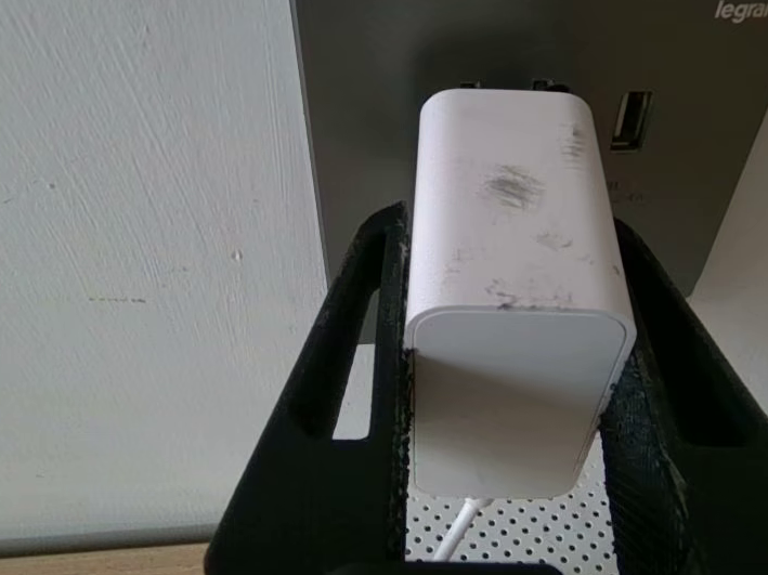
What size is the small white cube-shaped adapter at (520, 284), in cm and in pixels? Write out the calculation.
True size ≈ 6.6 cm
Edges: (520, 91), (520, 497)
Apparent size = 497 - 91 = 406 px
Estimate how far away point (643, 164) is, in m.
0.139
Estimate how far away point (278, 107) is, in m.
0.137
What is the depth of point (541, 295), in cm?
8.7
